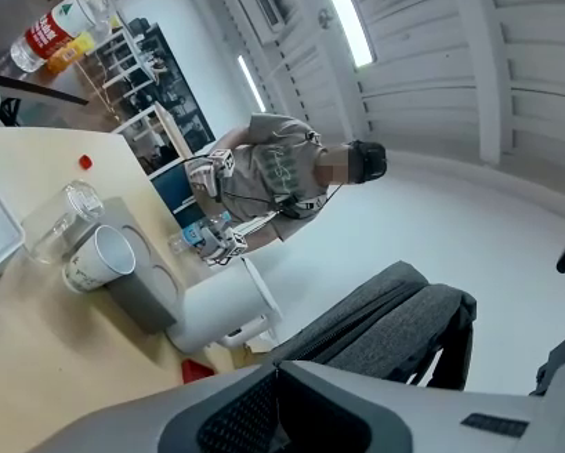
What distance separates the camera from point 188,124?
4.177 meters

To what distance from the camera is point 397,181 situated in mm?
1756

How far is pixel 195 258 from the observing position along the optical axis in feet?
2.739

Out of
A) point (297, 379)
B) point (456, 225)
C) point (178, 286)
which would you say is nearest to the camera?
point (297, 379)

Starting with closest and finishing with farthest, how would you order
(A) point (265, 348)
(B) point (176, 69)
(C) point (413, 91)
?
1. (A) point (265, 348)
2. (C) point (413, 91)
3. (B) point (176, 69)

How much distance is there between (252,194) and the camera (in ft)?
2.883

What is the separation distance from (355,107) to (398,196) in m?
1.649

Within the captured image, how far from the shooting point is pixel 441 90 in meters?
1.506

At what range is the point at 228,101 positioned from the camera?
4554 mm

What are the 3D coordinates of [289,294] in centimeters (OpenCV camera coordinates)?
(4.0, 38.2, 111.8)

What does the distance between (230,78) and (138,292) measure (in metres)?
5.566

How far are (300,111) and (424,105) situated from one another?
275.6cm

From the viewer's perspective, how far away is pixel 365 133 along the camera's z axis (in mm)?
2687

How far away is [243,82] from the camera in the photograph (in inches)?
175.03

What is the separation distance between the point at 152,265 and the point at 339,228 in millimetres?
1320

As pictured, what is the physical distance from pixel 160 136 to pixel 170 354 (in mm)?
3845

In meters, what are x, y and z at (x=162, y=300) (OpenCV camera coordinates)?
(-0.212, 0.126, 0.318)

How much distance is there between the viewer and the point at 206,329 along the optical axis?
1.284 feet

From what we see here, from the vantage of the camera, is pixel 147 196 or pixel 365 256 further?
pixel 365 256

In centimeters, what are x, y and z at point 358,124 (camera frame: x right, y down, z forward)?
(101.3, -138.0, 262.5)

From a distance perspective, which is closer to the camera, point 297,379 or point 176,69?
point 297,379

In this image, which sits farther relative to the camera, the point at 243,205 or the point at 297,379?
the point at 243,205

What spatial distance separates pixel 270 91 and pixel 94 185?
5.074 metres
